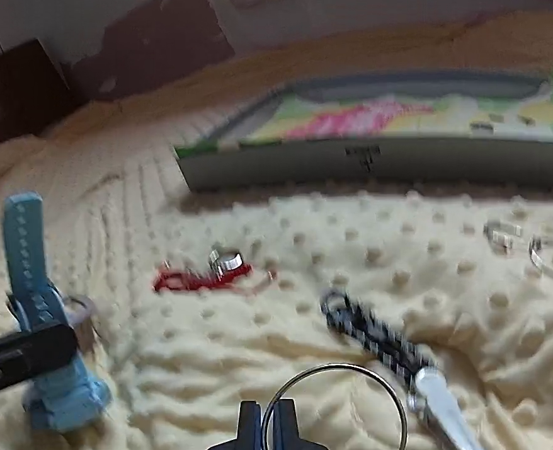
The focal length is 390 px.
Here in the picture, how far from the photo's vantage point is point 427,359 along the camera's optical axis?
0.13m

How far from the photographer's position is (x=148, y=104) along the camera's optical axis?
1.22m

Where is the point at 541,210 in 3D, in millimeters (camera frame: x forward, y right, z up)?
(177, 144, 16)

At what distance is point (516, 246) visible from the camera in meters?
0.15

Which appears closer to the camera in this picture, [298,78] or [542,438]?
[542,438]

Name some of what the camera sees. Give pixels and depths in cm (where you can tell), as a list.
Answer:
- silver clip [464, 449]: 9.6 cm
- black-and-white braided keychain [373, 333]: 14.5 cm
- thin key ring [392, 392]

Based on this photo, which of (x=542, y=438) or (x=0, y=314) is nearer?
(x=542, y=438)

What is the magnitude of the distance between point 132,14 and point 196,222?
1405mm

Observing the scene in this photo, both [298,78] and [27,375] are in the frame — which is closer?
[27,375]

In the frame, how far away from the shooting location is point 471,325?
0.13m

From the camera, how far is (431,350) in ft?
0.44

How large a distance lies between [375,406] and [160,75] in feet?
5.11

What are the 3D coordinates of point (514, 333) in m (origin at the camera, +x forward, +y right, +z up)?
(0.118, 0.087, -0.034)

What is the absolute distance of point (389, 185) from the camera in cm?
24.3

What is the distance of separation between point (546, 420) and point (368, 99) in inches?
16.17

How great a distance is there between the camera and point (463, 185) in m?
0.22

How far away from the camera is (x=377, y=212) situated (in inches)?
8.26

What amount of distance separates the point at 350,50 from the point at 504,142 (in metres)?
0.91
